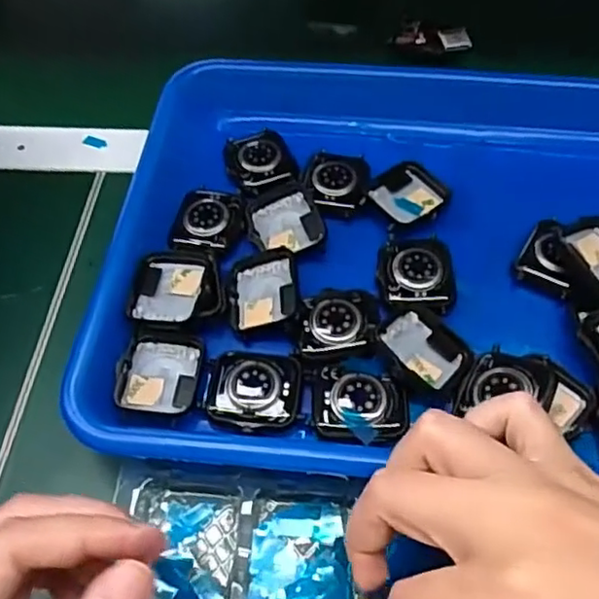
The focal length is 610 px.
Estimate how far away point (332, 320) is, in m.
0.29
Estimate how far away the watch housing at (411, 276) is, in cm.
30.8
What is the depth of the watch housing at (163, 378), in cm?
28.4
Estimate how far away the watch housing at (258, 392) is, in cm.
27.6
